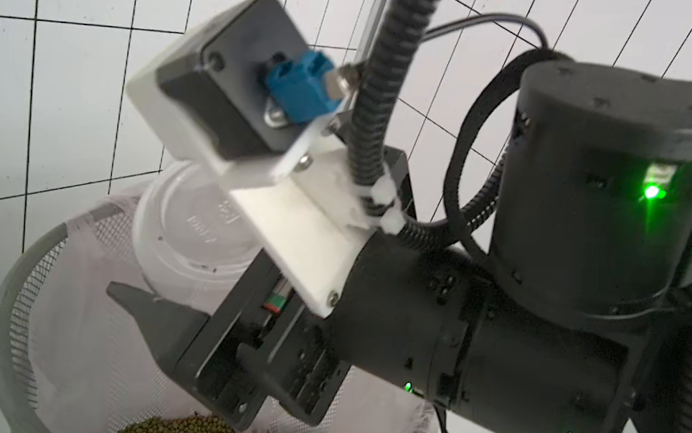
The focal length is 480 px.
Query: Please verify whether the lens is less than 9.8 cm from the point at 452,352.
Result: no
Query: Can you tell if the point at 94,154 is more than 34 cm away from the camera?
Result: yes
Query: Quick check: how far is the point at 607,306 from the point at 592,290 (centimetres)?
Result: Between the point at 607,306 and the point at 592,290, the distance is 0.7 cm.
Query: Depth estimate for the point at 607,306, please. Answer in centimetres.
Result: The point at 607,306 has a depth from the camera of 12.7 cm.
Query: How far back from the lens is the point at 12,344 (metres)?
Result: Along the camera's viewing axis, the point at 12,344 is 0.235 m out.
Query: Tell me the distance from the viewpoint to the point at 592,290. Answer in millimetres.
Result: From the viewpoint of this photo, the point at 592,290 is 126 mm away.
